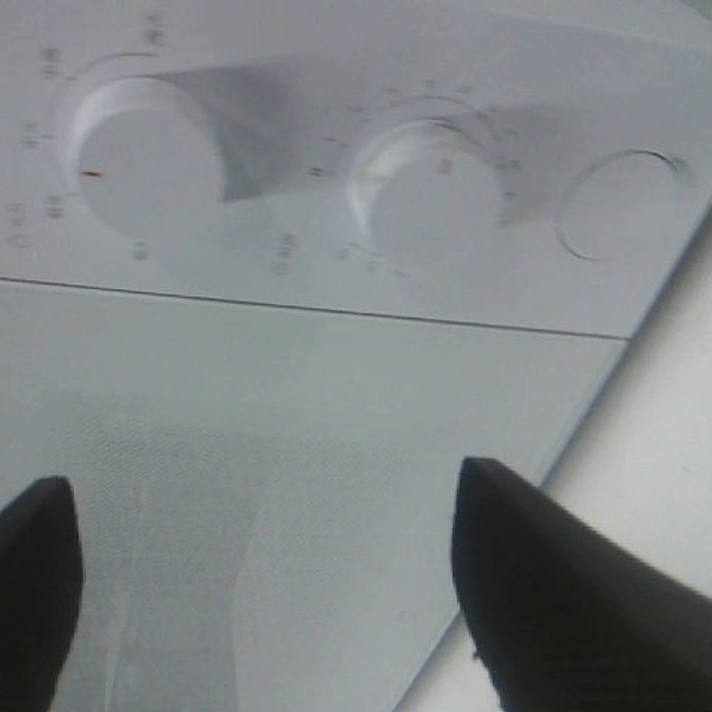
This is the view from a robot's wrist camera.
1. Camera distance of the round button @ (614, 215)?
216 millimetres
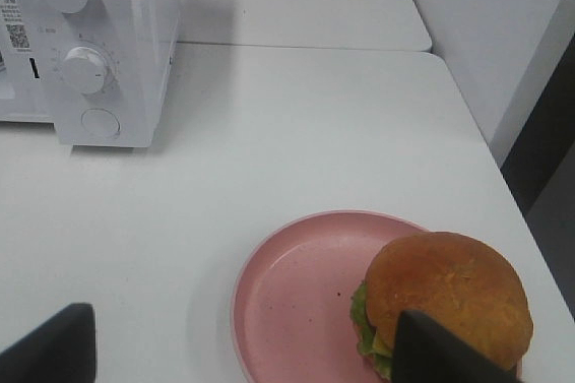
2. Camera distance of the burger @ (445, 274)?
315 millimetres
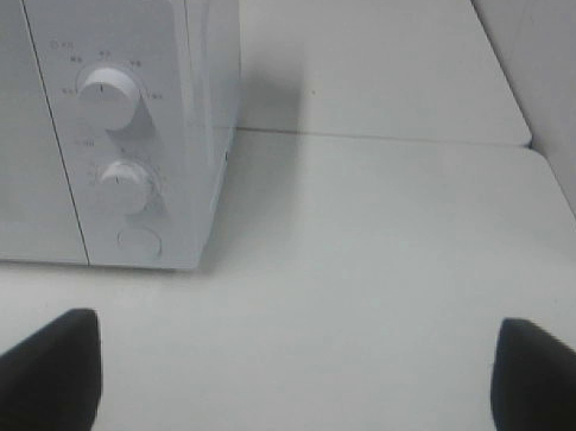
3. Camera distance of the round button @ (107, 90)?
371 millimetres
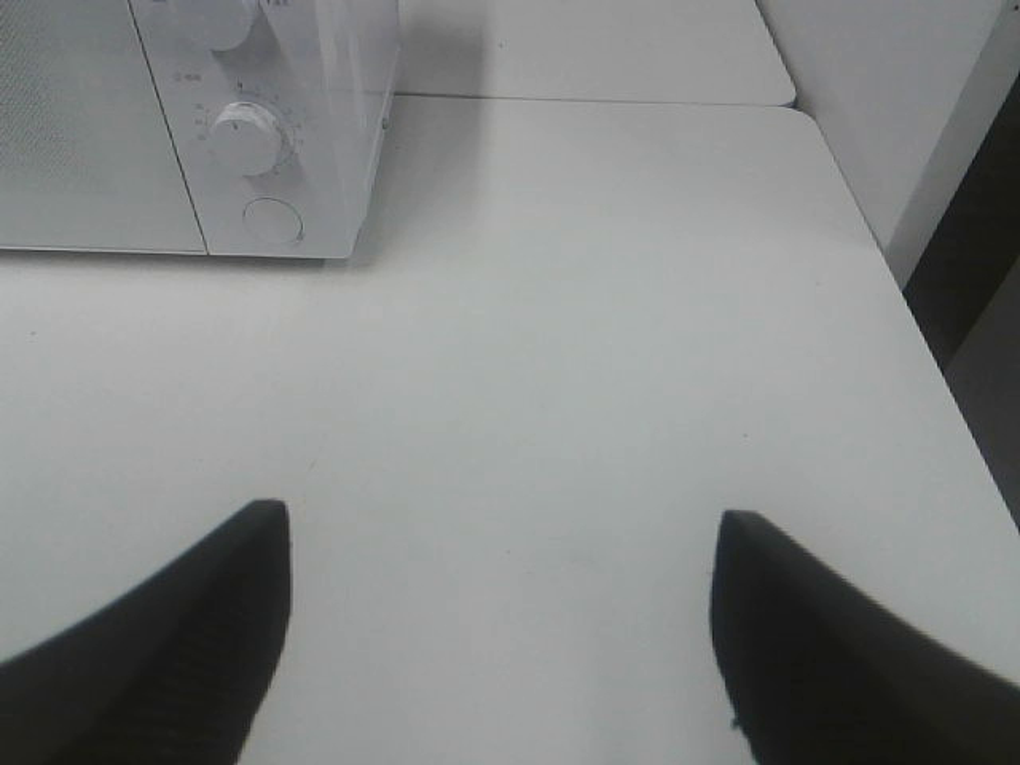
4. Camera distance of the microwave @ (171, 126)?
428 millimetres
